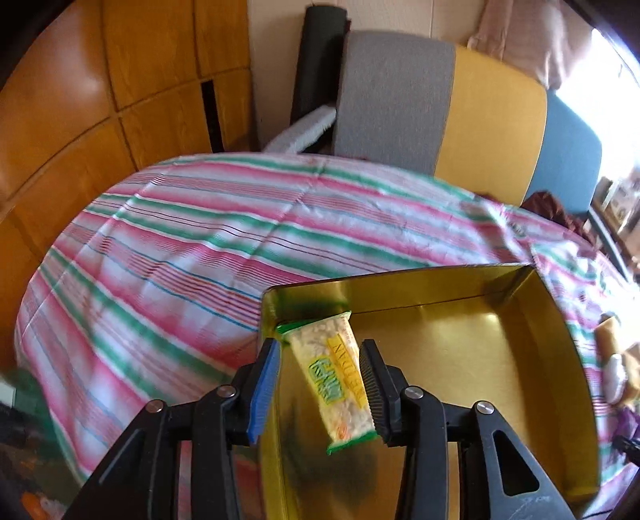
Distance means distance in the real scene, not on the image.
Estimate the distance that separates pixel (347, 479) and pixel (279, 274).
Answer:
Roughly 19.5 centimetres in a straight line.
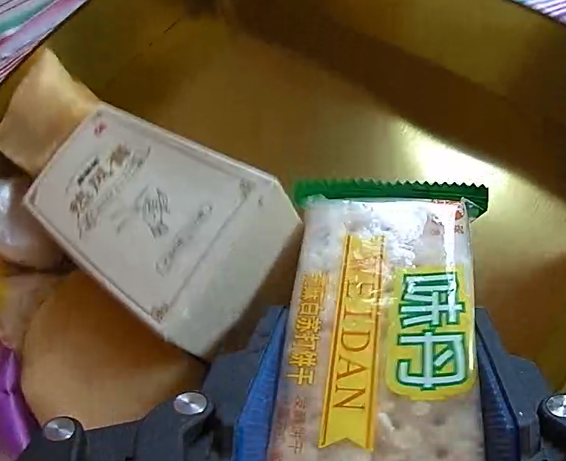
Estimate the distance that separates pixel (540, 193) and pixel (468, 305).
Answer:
Roughly 8.9 centimetres in a straight line.
